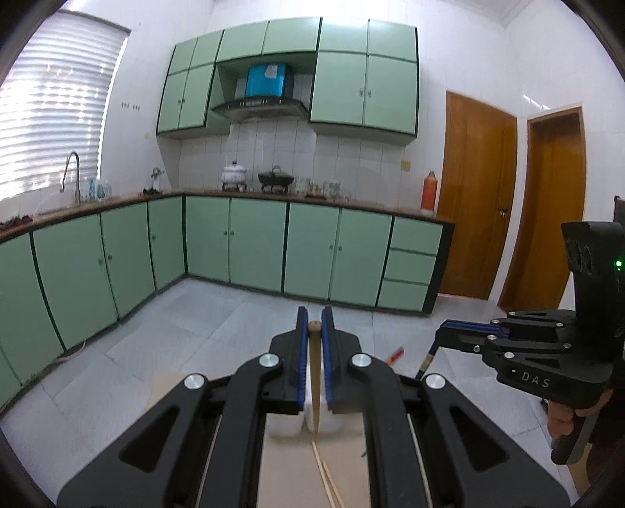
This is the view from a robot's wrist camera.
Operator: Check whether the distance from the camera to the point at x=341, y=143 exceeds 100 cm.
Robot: yep
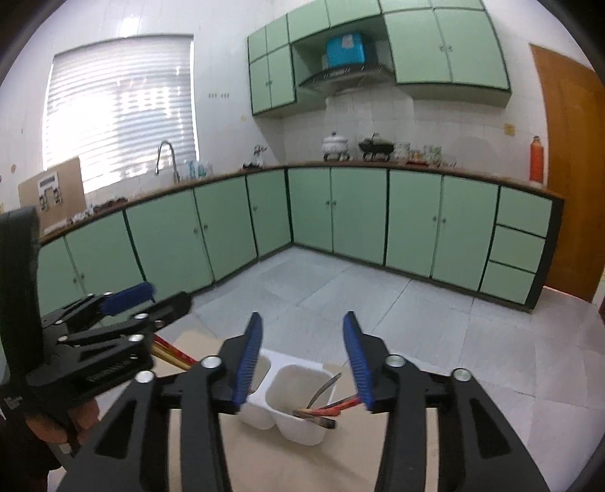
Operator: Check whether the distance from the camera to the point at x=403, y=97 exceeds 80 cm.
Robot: yep
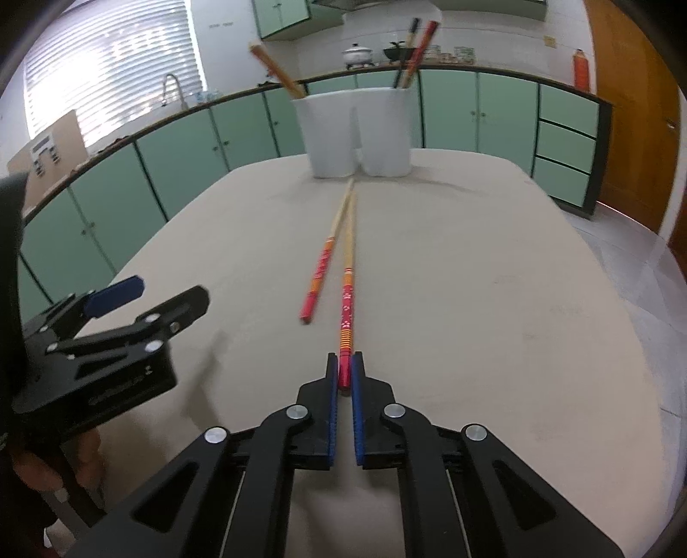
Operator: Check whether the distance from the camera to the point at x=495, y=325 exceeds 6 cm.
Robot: yep
